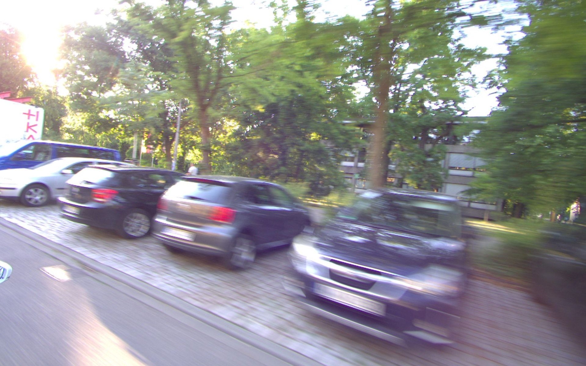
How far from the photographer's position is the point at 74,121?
4935cm

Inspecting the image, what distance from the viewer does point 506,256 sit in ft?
20.3

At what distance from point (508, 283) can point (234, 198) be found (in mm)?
5290

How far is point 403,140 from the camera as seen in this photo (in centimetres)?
2828

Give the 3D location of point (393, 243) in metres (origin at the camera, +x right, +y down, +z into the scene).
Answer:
(1.02, 0.52, 3.09)

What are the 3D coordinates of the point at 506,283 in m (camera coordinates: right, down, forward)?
(3.97, 1.67, 5.65)

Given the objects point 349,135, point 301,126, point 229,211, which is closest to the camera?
point 229,211

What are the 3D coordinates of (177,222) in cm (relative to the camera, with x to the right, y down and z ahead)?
(-184, 47, 473)

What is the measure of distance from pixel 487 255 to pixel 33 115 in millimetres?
22558

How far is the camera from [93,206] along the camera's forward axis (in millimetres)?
5643

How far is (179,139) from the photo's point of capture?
96.8ft

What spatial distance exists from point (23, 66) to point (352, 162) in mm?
37397

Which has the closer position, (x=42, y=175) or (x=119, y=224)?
(x=119, y=224)

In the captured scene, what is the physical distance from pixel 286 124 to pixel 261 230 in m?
12.2

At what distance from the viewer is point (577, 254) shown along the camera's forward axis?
341 cm

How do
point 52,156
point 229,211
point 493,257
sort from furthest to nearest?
point 52,156 > point 493,257 > point 229,211

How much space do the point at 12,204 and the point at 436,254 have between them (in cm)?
1085

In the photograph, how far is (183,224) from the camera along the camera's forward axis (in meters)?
4.69

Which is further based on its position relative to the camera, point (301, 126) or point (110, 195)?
point (301, 126)

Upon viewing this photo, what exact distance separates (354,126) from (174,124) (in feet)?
77.6

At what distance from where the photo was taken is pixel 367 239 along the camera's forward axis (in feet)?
10.6

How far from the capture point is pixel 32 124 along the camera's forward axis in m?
17.2

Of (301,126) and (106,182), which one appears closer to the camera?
(106,182)
